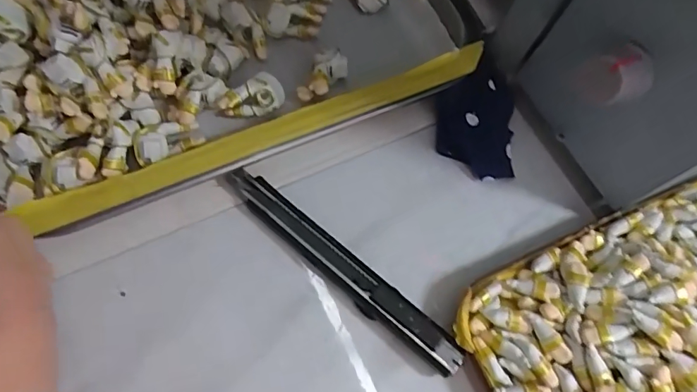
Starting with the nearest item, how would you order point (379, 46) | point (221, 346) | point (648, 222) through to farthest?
1. point (221, 346)
2. point (648, 222)
3. point (379, 46)

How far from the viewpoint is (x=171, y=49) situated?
215mm

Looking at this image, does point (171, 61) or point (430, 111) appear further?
point (430, 111)

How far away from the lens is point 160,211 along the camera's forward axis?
0.699ft

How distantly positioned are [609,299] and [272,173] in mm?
161

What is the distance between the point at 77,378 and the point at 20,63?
14.1 centimetres

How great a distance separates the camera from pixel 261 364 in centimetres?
19.6

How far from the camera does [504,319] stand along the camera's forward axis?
20.0cm

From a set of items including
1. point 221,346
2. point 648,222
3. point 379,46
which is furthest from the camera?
point 379,46

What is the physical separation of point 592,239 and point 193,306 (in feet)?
0.614

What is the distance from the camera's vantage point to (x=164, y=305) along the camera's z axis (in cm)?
20.1

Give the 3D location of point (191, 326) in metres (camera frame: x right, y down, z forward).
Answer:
(-0.067, 0.056, 0.199)

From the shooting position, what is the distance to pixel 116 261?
0.680 ft

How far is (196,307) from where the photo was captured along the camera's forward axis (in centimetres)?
20.3

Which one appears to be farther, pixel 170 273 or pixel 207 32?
pixel 207 32

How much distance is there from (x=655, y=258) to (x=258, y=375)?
7.10 inches

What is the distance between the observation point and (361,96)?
0.748ft

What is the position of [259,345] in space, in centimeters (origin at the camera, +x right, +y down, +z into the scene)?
(-3.8, 6.4, 20.0)

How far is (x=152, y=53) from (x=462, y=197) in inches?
6.59

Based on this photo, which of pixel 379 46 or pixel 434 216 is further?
pixel 379 46

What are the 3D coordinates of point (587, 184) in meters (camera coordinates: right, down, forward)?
(0.130, -0.006, 0.254)

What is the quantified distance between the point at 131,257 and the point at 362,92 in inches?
5.22

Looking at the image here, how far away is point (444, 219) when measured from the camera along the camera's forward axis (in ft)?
0.766
